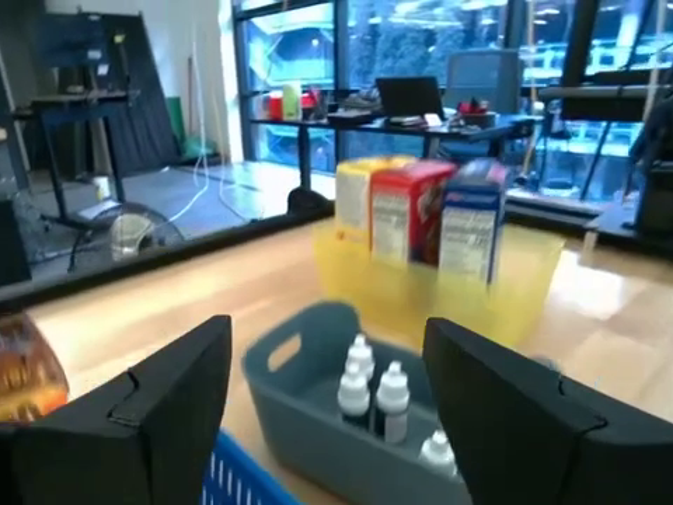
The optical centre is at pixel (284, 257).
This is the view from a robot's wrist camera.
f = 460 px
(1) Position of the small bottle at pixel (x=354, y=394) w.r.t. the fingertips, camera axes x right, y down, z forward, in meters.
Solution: 0.029, 0.058, 0.143
